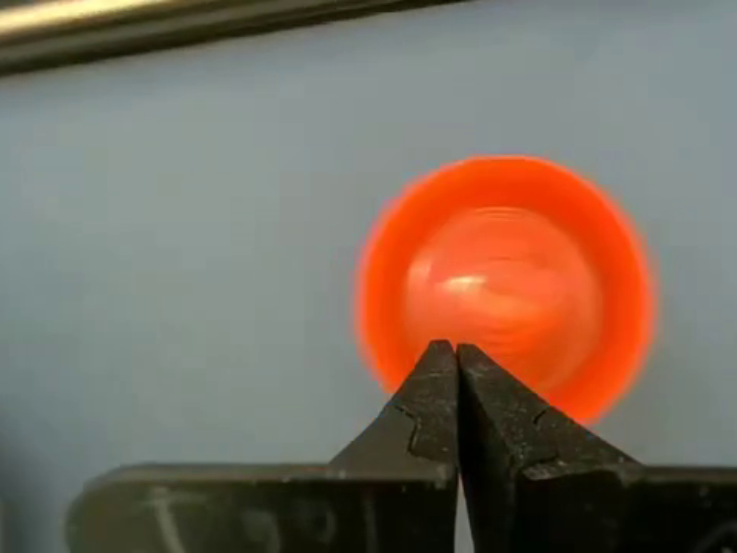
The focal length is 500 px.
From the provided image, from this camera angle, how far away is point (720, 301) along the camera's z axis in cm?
22.9

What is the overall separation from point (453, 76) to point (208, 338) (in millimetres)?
204

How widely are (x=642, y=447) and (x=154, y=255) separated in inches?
11.41

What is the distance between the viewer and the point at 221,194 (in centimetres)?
30.3

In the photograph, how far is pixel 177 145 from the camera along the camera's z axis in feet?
1.030

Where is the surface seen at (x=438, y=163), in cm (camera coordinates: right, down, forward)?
(3.9, -6.2, 27.2)

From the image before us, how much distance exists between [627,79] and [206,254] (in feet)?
0.827

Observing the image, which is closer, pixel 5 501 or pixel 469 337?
pixel 469 337

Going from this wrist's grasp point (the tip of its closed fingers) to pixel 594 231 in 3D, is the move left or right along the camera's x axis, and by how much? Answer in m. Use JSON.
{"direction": "right", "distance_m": 0.077}

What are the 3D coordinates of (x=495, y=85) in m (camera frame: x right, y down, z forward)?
(0.069, -0.104, 0.267)

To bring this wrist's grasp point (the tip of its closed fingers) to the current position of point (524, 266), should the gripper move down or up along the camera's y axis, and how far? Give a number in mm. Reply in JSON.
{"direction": "up", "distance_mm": 24}

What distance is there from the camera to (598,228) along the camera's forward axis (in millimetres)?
204

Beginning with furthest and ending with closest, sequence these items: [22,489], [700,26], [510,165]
1. [22,489]
2. [700,26]
3. [510,165]

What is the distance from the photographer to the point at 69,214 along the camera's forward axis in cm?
32.9

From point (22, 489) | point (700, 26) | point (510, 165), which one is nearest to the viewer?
point (510, 165)

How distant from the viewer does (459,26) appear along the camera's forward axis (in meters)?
0.276

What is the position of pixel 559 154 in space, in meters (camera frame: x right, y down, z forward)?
(0.101, -0.064, 0.255)

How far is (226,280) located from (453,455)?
0.253 meters

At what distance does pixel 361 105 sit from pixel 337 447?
0.626ft

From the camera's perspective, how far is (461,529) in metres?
0.247

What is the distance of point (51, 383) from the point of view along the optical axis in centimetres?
32.0

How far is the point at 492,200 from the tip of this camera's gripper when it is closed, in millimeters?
131

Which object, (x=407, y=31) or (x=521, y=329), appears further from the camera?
(x=407, y=31)

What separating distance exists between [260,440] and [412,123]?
19.5cm

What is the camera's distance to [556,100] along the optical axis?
0.258m

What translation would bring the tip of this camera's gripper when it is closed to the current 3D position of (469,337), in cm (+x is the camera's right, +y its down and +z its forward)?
(2.6, 0.8, 11.3)

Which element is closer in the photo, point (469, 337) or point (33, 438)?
point (469, 337)
